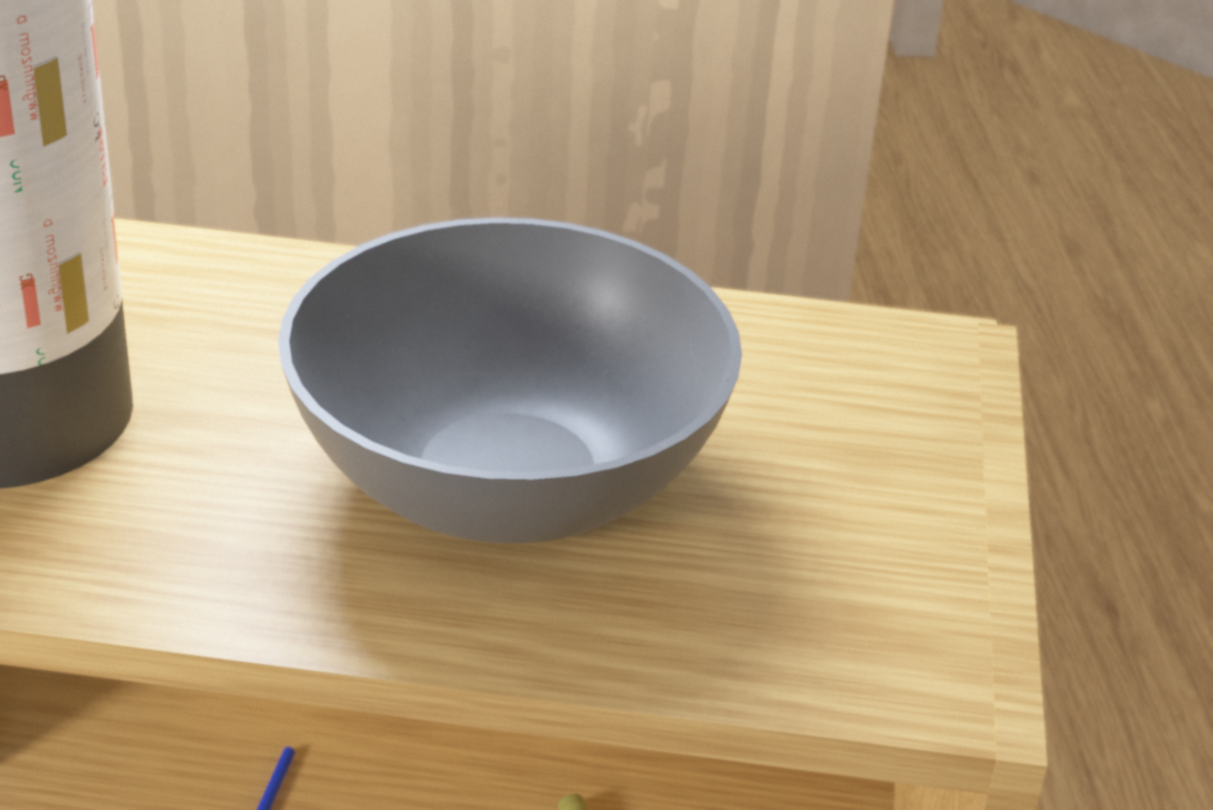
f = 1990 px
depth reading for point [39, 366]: 554 millimeters.
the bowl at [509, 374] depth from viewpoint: 616 millimeters.
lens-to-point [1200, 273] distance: 3314 millimeters.
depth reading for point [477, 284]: 615 millimeters.
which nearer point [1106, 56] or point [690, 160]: Point [690, 160].
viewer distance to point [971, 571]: 566 millimeters.
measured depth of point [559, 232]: 611 millimeters.
